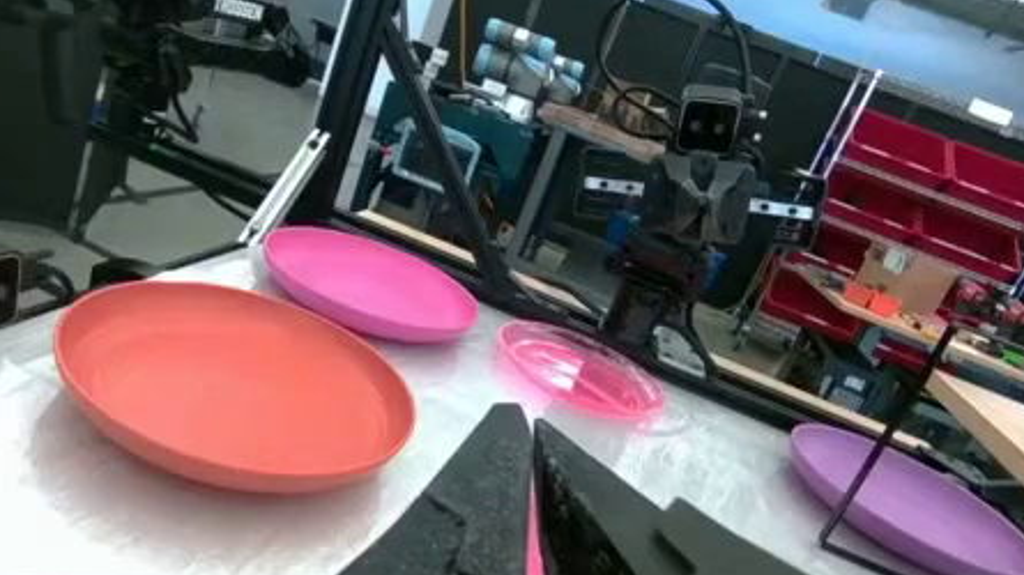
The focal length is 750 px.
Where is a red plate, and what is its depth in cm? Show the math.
Position in the image: (245, 394)
Edges: (59, 331), (401, 445)
Size in the image = sqrt((401 - 59)^2 + (445 - 331)^2) = 360 px
Actual size: about 19.0 cm
Distance from the camera = focal length * actual size / size in the image = 750 * 19.0 / 360 = 39.6 cm
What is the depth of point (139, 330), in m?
0.438
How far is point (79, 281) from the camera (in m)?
0.512
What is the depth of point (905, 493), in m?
0.634
